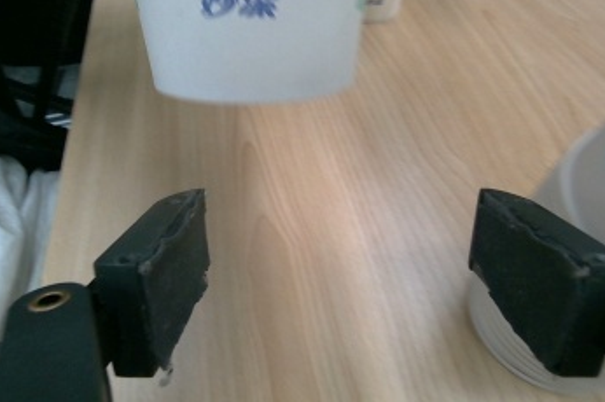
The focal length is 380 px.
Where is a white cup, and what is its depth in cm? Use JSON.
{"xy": [250, 42], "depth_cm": 7.8}
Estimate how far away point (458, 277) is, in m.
0.20
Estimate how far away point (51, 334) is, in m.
0.06
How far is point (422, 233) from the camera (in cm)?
21.1
